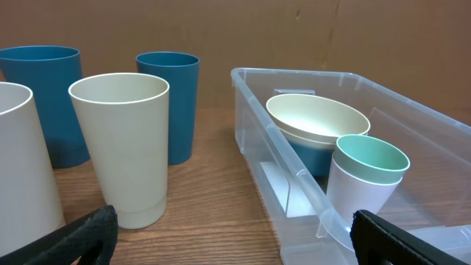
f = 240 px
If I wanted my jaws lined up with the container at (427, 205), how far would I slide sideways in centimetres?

It's 29.0 centimeters to the right.

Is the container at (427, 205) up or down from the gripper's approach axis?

For pointing at the container at (427, 205), the required vertical shift in gripper coordinates is down.

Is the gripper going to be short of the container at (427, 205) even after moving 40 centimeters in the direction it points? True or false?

false

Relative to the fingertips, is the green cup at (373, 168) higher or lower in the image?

The green cup at (373, 168) is higher in the image.

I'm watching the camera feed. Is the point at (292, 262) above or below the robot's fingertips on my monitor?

In the image, the point at (292, 262) is below the robot's fingertips.

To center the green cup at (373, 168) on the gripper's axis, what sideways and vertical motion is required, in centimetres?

Move 13.9 centimeters to the right and 6.5 centimeters down.

